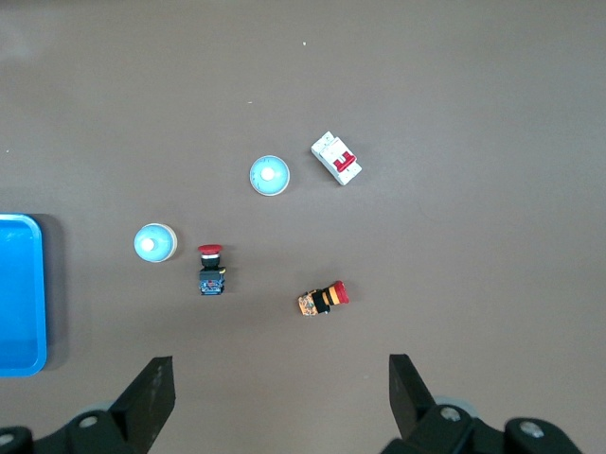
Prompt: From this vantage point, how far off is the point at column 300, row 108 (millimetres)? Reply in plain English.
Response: In this image, the depth of the point at column 300, row 108 is roughly 592 mm.

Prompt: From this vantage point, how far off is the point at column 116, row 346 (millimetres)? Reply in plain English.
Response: In this image, the depth of the point at column 116, row 346 is roughly 614 mm.

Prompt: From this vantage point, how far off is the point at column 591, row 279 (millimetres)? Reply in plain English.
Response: In this image, the depth of the point at column 591, row 279 is roughly 609 mm.

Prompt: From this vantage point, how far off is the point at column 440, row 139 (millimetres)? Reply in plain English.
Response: In this image, the depth of the point at column 440, row 139 is roughly 595 mm.

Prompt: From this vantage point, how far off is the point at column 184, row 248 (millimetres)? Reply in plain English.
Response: In this image, the depth of the point at column 184, row 248 is roughly 605 mm.

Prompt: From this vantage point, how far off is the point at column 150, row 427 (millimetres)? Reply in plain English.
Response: In this image, the depth of the point at column 150, row 427 is roughly 126 mm.

